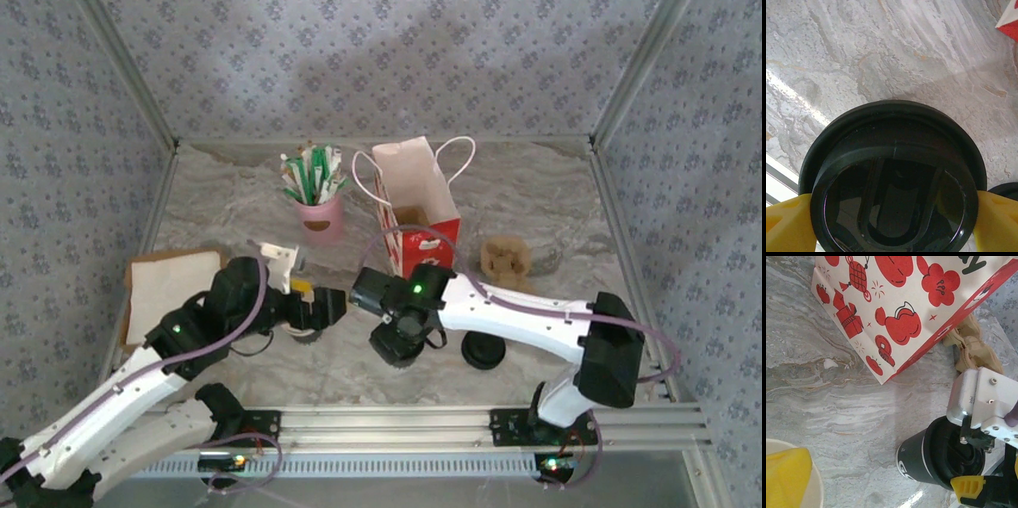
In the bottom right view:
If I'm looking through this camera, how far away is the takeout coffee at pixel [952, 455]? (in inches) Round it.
9 in.
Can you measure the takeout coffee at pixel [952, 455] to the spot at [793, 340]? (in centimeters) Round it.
28 cm.
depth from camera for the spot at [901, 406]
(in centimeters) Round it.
37 cm.
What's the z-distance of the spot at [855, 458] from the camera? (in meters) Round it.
0.30 m.
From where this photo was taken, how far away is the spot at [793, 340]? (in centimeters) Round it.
33 cm.
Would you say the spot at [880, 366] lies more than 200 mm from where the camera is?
Yes.
